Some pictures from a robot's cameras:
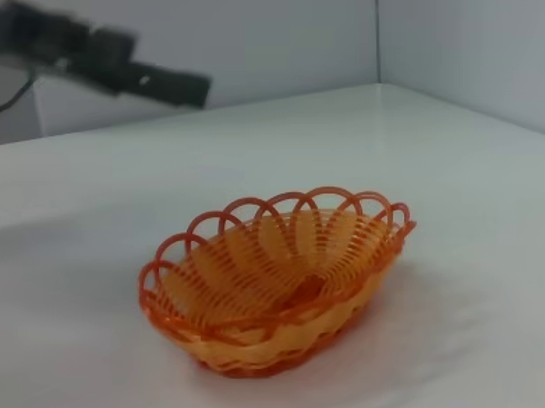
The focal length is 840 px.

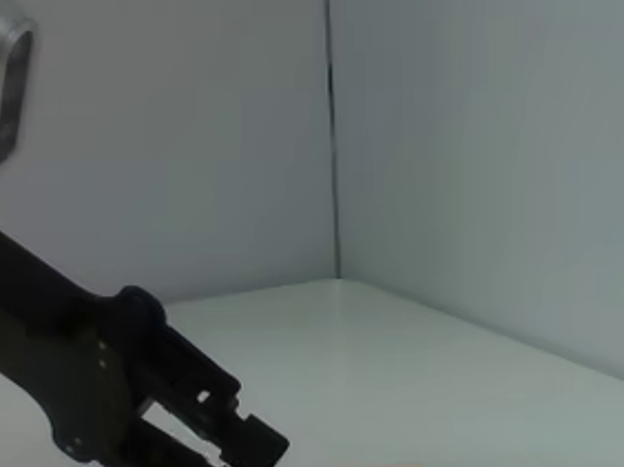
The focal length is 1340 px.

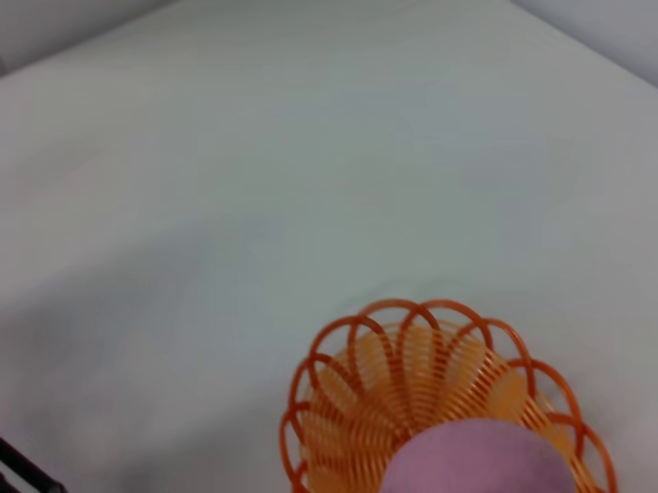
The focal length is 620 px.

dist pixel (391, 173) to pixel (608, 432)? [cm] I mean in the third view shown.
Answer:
21.0 centimetres
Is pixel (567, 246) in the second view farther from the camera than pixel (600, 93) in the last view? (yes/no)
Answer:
yes
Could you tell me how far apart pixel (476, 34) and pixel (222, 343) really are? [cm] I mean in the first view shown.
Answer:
54.7 centimetres
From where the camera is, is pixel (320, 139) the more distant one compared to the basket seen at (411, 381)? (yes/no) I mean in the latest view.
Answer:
yes
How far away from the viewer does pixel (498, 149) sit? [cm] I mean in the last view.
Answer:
42.1 centimetres
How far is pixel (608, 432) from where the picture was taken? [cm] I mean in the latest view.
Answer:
29.0 centimetres
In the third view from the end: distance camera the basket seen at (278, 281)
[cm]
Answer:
49.2 centimetres
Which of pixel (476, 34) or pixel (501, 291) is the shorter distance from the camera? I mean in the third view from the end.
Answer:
pixel (501, 291)
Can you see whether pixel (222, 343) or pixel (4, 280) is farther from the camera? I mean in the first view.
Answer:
pixel (4, 280)
